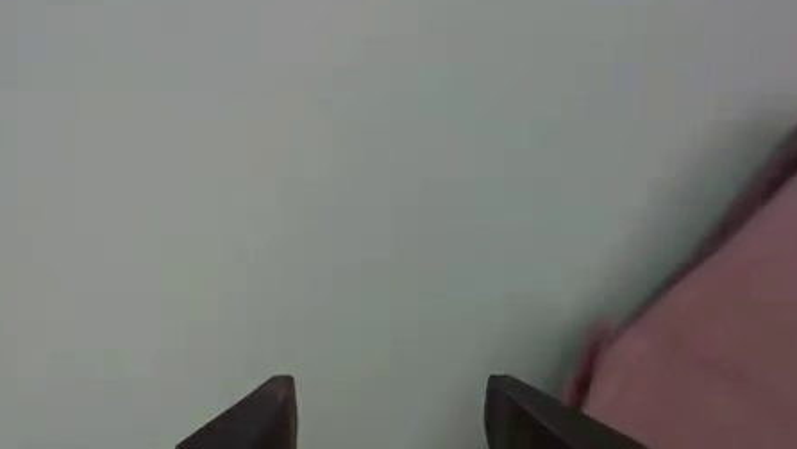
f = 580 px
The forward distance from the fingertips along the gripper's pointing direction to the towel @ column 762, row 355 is 5.9 inches.
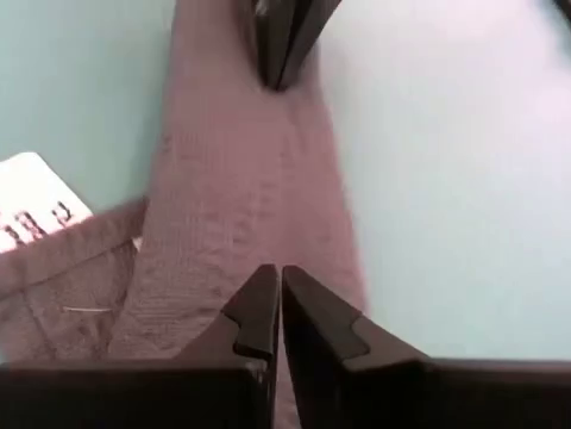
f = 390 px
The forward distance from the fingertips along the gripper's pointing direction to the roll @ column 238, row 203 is 2.5 inches.
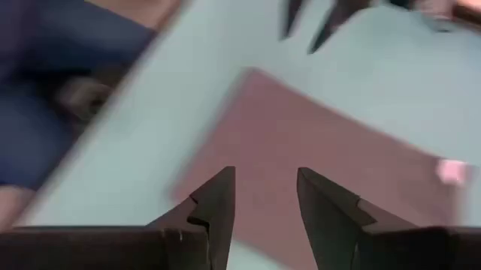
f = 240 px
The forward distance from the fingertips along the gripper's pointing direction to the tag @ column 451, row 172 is 9.9 inches.
